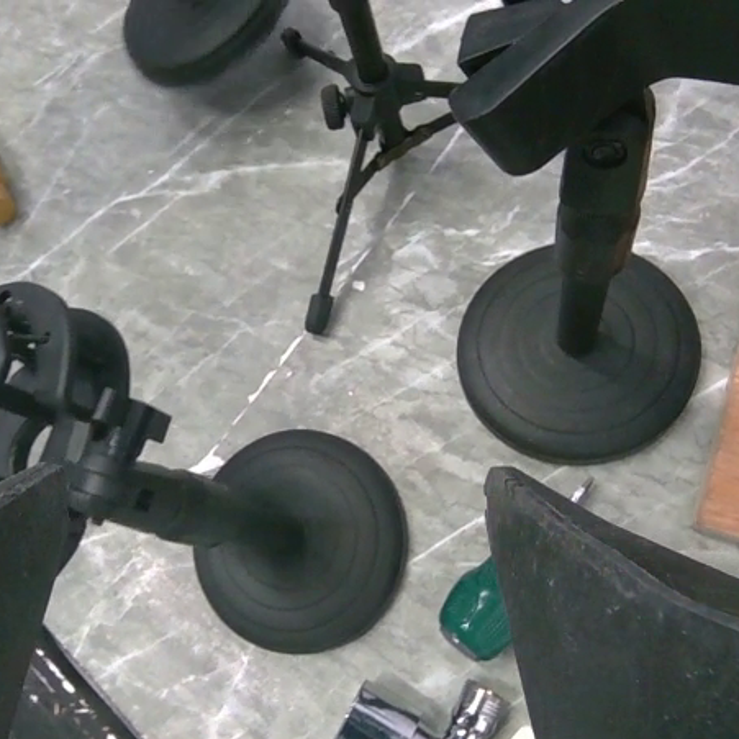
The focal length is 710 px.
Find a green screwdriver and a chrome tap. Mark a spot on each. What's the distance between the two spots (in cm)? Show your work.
Green screwdriver: at (477, 631), depth ~ 29.8 cm
Chrome tap: at (380, 729), depth ~ 30.4 cm
Offset in the image plane ~ 6.0 cm
Depth offset = 30.4 - 29.8 = 0.6 cm
Total distance = sqrt(offset in the image plane**2 + depth offset**2) = sqrt(6.0**2 + 0.6**2) = 6.0 cm
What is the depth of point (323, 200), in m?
0.411
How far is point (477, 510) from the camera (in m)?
0.340
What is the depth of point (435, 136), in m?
0.400
